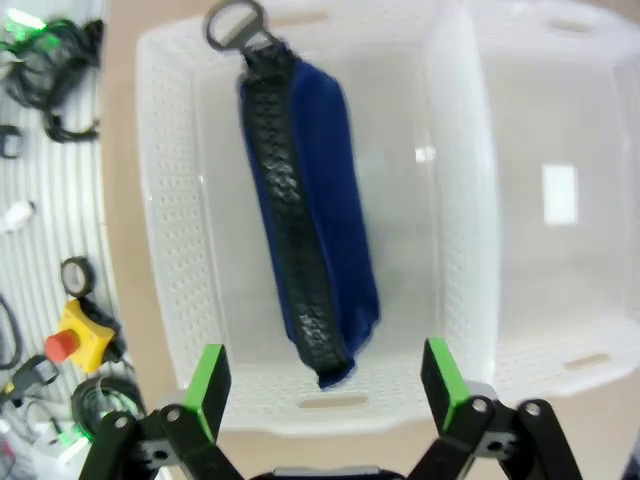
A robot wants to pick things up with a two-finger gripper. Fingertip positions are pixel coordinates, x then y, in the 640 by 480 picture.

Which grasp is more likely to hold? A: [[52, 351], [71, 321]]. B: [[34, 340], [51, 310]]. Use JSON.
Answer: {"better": "A", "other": "misses"}

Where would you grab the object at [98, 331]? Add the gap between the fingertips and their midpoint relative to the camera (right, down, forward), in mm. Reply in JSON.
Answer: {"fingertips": [[58, 316], [70, 365]], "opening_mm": 72, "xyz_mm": [-343, 126, 392]}

